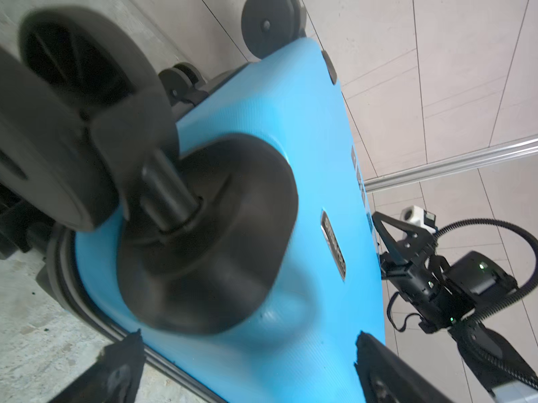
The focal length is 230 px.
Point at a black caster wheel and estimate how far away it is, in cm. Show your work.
Pixel: (274, 20)
Edge pixels: (241, 29), (304, 29)
Size in the image = 304 − 241 = 63 px
Real size ≈ 6.9 cm
Distance = focal length × real size ÷ size in the image = 230 × 6.9 ÷ 63 = 25.2 cm
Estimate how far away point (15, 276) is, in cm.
18.4
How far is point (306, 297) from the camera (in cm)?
10.9
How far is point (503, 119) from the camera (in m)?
0.529
